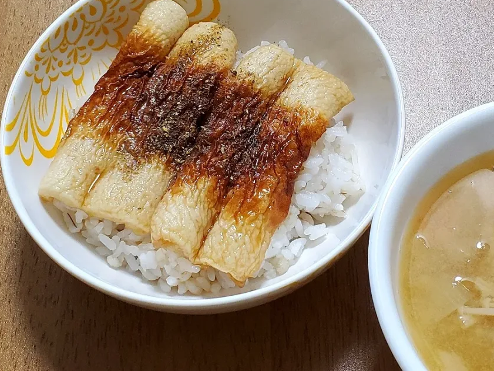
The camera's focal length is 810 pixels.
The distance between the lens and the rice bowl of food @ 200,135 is 33.6cm.
